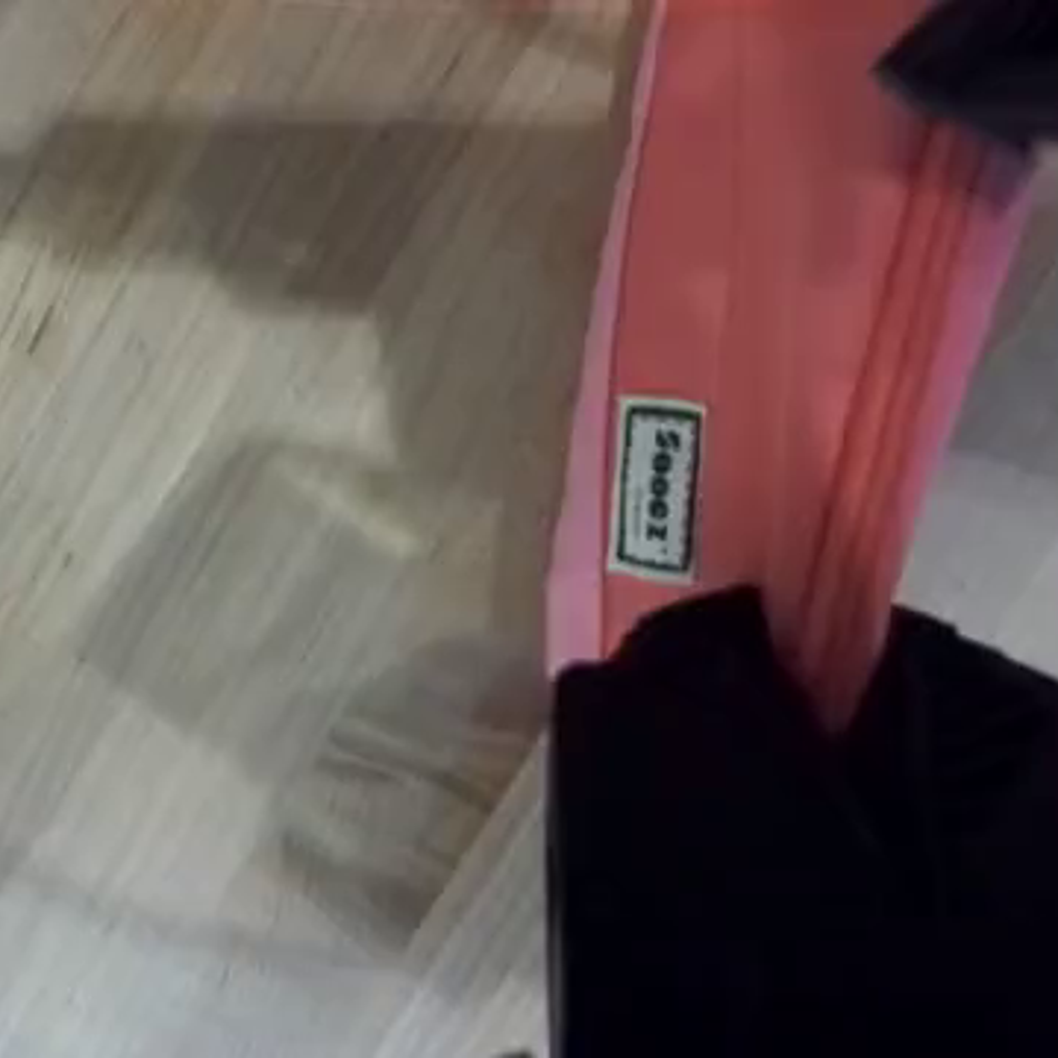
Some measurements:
A grasp on the small white label requires a jaw opening of about 1.6 cm.
From the lens, the small white label is about 19.8 cm away.
The maximum extent of the small white label is roughly 3.3 cm.
